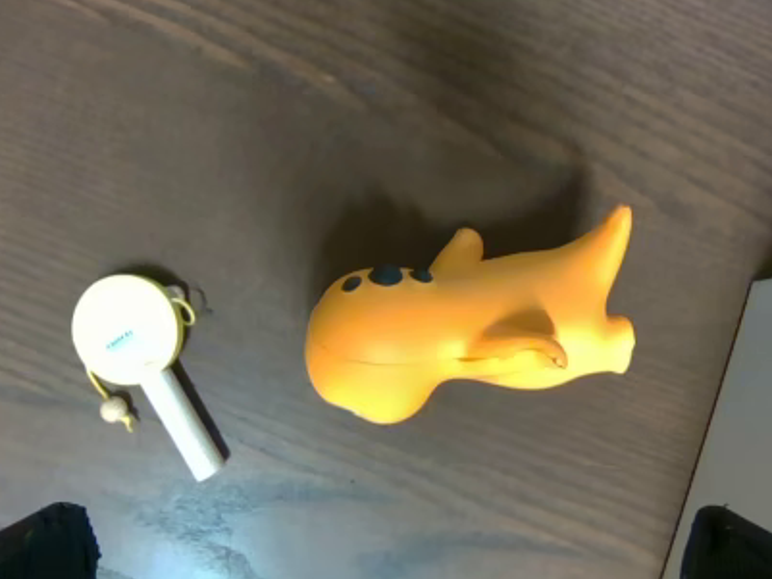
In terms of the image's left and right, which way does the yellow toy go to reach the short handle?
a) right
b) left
b
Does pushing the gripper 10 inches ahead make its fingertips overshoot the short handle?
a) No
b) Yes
b
